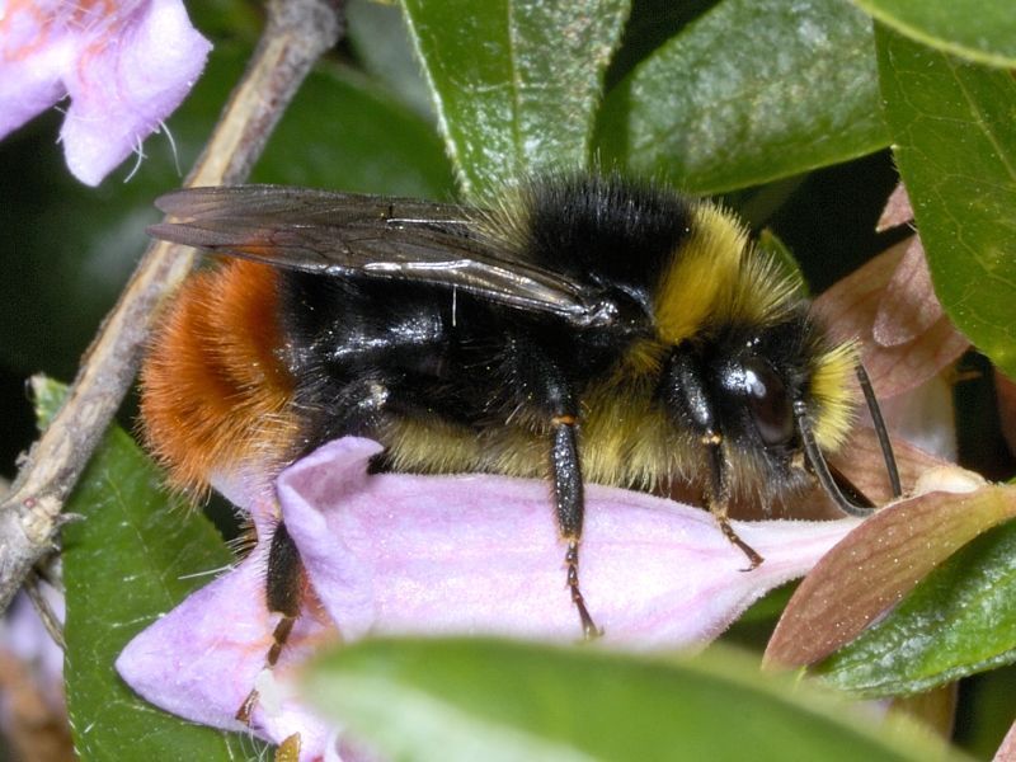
Q: Looking at this photo, what's the depth of the surface at (822,363) in centimetres? Number only.
A: 5.3
Q: depth from camera for the bumblebee
[centimetres] Number only.
A: 5.4
Q: Distance between the surface at (875,337) and the bumblebee @ (497,348) please
[centimetres] Number only.
A: 0.9
Q: What distance separates the surface at (612,520) from the camera in centimetres? Number only.
A: 5.3
Q: the depth at the surface at (788,459) in centimetres? Number only.
A: 5.3
Q: At what distance from the camera does the surface at (875,337) appear in centimetres? Number only.
A: 5.5
Q: what is distance between the surface at (788,459) and the surface at (822,363)
[centimetres] Number only.
A: 0.2
